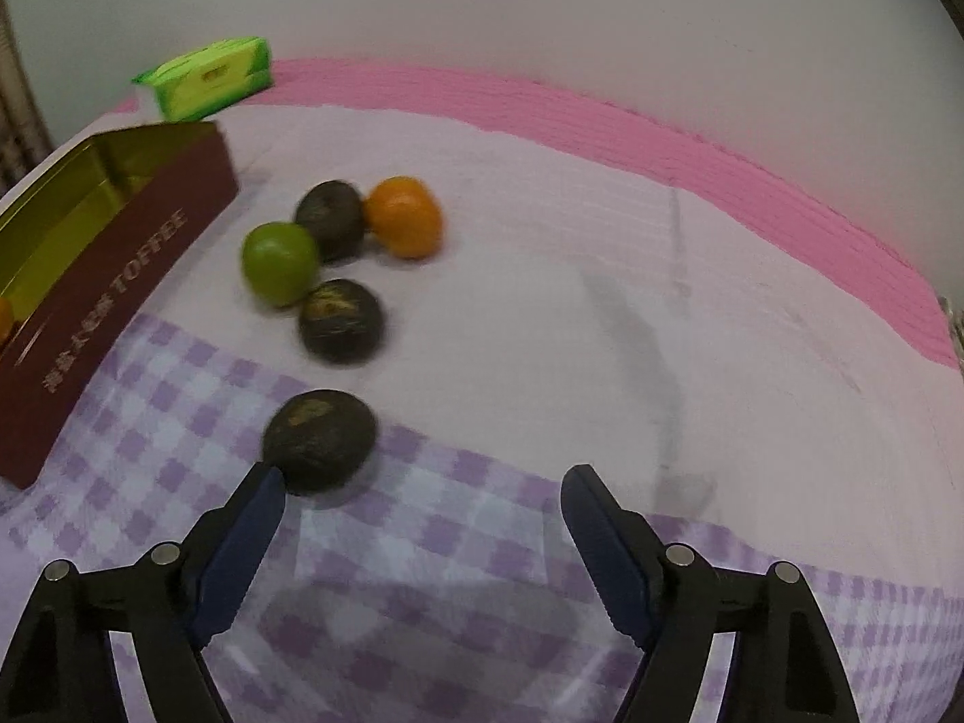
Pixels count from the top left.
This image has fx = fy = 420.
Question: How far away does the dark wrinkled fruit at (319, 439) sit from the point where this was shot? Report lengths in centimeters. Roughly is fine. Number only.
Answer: 12

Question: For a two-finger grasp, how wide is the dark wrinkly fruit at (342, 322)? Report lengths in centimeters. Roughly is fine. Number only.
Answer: 4

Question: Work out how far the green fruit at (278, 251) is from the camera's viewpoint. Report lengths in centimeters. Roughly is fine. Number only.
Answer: 17

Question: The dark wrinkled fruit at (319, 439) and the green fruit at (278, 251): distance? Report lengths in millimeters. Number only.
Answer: 87

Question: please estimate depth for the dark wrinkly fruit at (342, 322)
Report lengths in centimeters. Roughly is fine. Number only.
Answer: 16

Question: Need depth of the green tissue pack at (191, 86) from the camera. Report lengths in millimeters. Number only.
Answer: 299

